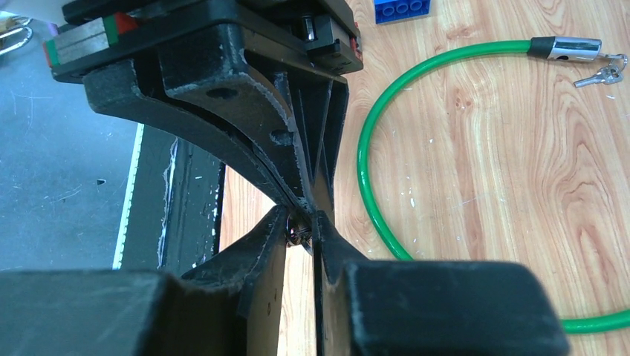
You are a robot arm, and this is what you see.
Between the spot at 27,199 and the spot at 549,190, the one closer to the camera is the spot at 549,190.
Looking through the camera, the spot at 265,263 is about 86 millimetres away.
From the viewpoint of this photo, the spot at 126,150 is 422 millimetres away.
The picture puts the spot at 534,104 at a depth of 327 millimetres.
